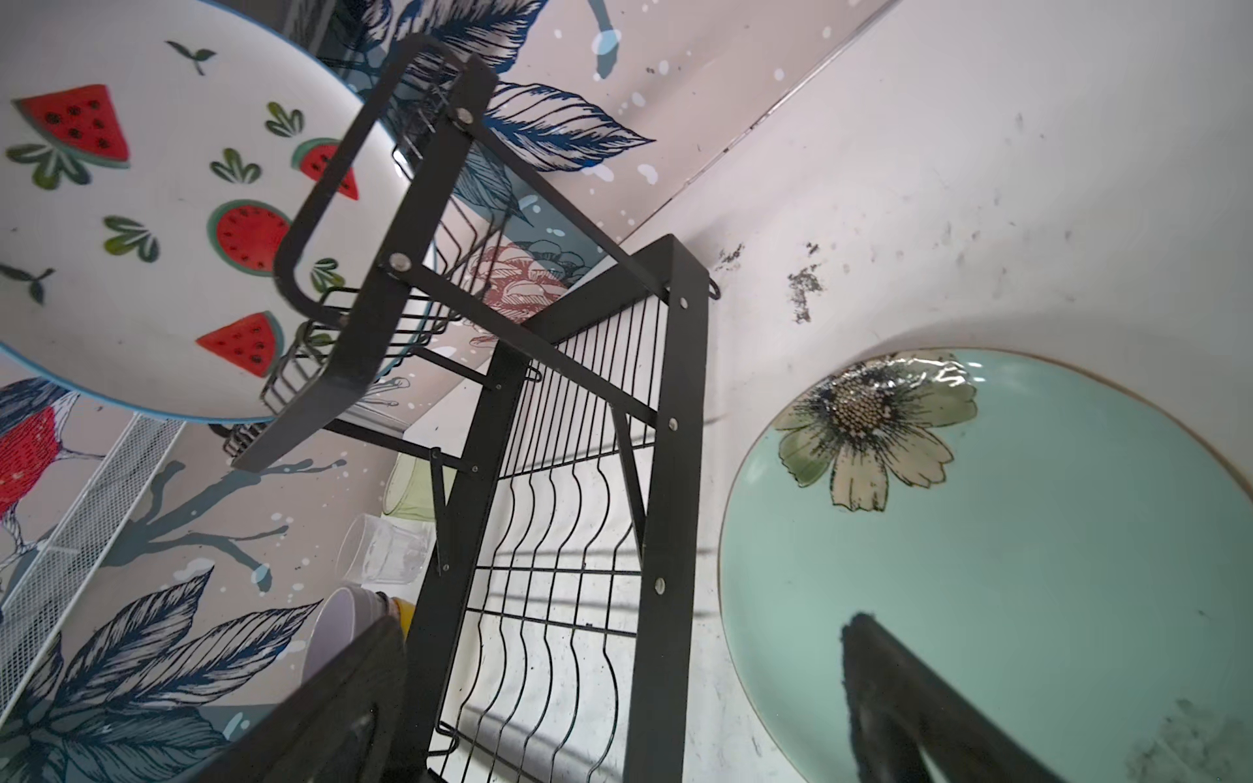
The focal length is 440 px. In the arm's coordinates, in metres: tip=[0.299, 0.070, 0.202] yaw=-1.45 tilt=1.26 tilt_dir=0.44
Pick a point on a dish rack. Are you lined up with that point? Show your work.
Dish rack: at (611, 670)
Spot straight below the gripper: (907, 693)
Gap right in the image ≈ -0.188 m
Gap up in the image ≈ 0.026 m
Image right, in the arm's axes = (cos(yaw), sin(yaw)) = (cos(-1.45), sin(-1.45)) = (0.121, -0.993)
Image up, in the arm's axes = (-sin(yaw), cos(yaw)) = (0.993, 0.121)
Move = gap right * image right + gap up * image up = -0.188 * (0.121, -0.993) + 0.026 * (0.993, 0.121) = (0.003, 0.190) m
New position = tip + move = (0.299, 0.070) + (0.003, 0.190) = (0.302, 0.260) m
Length of the move = sqrt(0.003^2 + 0.190^2) = 0.190 m
Lined up (within 0.02 m)? 0.190 >= 0.02, so no
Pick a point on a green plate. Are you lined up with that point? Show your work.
Green plate: at (972, 496)
Spot straight below the gripper: (907, 693)
Gap right in the image ≈ 0.059 m
Gap up in the image ≈ 0.068 m
Image right, in the arm's axes = (cos(yaw), sin(yaw)) = (cos(-1.45), sin(-1.45)) = (0.121, -0.993)
Image up, in the arm's axes = (-sin(yaw), cos(yaw)) = (0.993, 0.121)
Move = gap right * image right + gap up * image up = 0.059 * (0.121, -0.993) + 0.068 * (0.993, 0.121) = (0.075, -0.050) m
New position = tip + move = (0.299, 0.070) + (0.075, -0.050) = (0.374, 0.020) m
Length of the move = sqrt(0.075^2 + (-0.050)^2) = 0.090 m
Lined up (within 0.02 m)? 0.090 >= 0.02, so no
